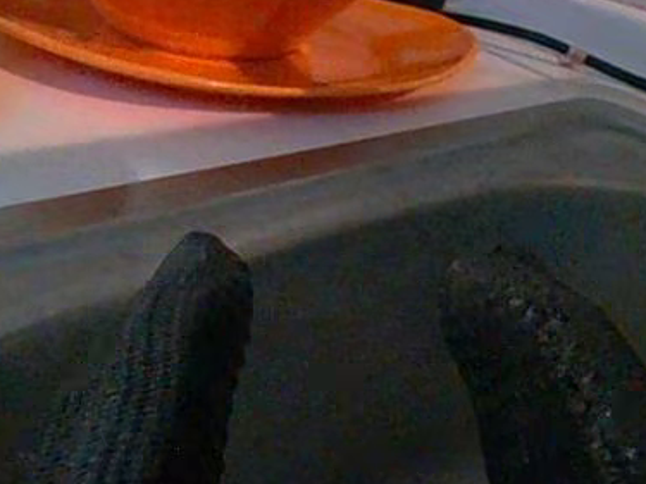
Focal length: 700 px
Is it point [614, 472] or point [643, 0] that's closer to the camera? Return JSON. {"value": "point [614, 472]"}
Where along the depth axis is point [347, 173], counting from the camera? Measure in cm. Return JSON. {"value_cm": 22.4}
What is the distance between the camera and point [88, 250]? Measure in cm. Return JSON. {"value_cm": 16.1}
